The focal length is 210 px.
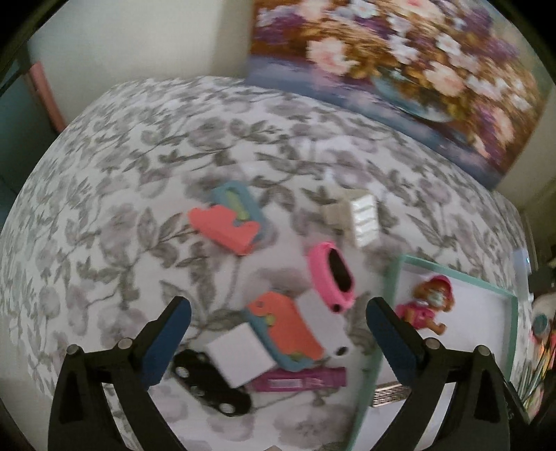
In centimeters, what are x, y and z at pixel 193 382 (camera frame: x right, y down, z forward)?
(-6.5, 11.1, 12.8)

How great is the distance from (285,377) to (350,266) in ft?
0.404

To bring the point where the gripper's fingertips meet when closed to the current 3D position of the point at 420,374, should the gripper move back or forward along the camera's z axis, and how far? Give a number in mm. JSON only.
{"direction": "back", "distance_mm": 78}

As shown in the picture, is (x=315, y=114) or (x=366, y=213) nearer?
(x=366, y=213)

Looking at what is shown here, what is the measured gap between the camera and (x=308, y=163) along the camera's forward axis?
0.842 ft

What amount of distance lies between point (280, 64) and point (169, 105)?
222mm

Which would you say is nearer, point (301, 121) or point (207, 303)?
point (207, 303)

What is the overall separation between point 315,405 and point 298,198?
8.49 inches

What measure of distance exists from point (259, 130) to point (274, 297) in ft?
0.774

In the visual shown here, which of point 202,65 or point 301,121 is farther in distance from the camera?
point 202,65

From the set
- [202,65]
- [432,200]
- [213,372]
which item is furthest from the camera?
[202,65]

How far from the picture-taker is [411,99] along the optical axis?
0.849 ft

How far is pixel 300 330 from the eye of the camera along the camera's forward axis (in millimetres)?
156

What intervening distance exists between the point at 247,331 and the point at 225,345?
0.021 metres

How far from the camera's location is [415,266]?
0.192 meters

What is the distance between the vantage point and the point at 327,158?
10.45 inches

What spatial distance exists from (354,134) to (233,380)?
1.161 ft

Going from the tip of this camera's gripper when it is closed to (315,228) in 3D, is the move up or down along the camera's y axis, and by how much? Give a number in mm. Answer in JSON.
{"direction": "up", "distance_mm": 45}

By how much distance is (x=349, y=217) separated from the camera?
0.184 metres

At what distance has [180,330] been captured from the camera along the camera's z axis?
0.091 m

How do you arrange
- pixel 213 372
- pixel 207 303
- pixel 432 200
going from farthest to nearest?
pixel 432 200, pixel 207 303, pixel 213 372

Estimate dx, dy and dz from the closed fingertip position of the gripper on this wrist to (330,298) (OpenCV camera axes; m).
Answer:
(0.042, 0.012, 0.027)

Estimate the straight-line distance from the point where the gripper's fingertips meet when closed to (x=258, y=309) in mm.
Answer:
45

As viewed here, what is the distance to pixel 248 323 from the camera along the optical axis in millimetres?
161

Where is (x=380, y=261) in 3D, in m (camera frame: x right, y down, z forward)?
(0.112, 0.026, 0.211)

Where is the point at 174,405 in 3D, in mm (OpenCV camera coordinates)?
(-96, 158, 137)

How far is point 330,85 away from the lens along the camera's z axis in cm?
30.2
